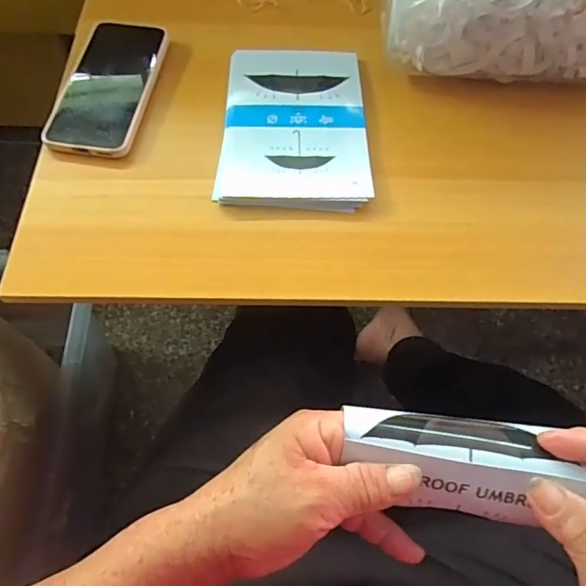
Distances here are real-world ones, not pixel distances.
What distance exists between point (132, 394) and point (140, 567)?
0.716 metres

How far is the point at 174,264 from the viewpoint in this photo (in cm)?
37.5

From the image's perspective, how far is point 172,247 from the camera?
38.1cm

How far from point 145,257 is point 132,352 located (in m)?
0.598

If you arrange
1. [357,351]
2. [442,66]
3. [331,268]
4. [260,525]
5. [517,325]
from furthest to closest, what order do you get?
1. [517,325]
2. [357,351]
3. [442,66]
4. [331,268]
5. [260,525]

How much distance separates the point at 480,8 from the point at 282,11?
21.5 cm

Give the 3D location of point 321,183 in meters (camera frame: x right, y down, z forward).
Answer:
(0.024, -0.093, 0.404)

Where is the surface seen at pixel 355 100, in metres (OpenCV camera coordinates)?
(0.058, -0.178, 0.440)

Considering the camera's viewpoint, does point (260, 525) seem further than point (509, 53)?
No

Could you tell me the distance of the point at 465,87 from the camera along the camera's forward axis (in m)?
0.485

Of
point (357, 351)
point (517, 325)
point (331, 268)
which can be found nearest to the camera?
point (331, 268)

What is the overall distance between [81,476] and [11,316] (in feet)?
0.990

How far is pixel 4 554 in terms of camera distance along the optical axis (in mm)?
463

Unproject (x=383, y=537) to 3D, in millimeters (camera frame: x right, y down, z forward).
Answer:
(46, 124, 243)

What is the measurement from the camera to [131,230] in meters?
0.384

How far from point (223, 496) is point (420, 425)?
3.91 inches

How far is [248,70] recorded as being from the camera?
0.459 meters

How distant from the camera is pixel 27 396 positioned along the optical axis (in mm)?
514

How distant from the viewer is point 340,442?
8.93 inches

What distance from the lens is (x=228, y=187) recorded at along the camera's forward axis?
39.9cm

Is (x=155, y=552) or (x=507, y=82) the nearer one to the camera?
(x=155, y=552)

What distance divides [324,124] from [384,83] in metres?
0.087

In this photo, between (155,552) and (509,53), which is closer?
(155,552)
